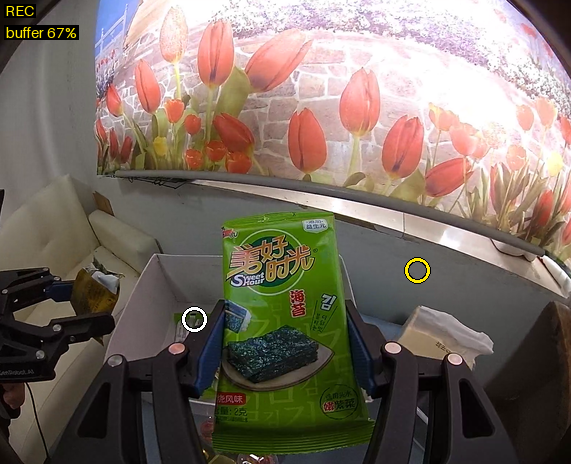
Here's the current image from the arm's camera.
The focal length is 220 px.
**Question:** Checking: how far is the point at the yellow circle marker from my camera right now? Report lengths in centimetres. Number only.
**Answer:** 36.0

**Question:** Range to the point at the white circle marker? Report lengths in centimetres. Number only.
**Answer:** 33.1

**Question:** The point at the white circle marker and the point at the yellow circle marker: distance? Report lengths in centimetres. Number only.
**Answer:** 40.8

